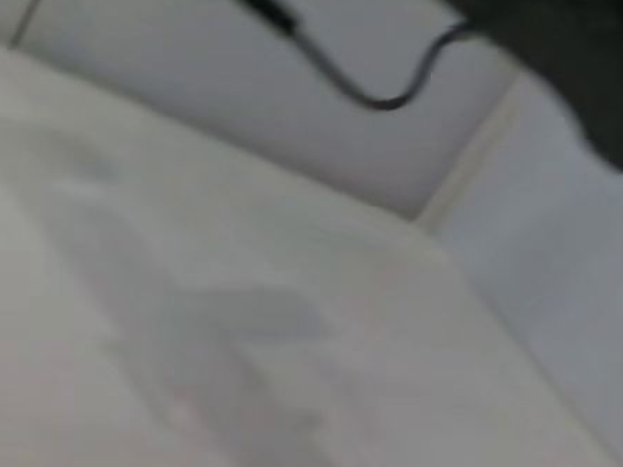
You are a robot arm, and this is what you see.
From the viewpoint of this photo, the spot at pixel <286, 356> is 16.6 in away.
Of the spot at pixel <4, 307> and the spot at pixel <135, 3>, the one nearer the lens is the spot at pixel <4, 307>.
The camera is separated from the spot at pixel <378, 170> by 28.7 in.
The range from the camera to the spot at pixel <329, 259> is 22.1 in.
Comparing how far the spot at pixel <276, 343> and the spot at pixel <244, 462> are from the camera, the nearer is the spot at pixel <244, 462>.
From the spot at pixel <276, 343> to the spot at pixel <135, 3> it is 10.7 in.
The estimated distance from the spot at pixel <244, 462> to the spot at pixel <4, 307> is 4.4 in.
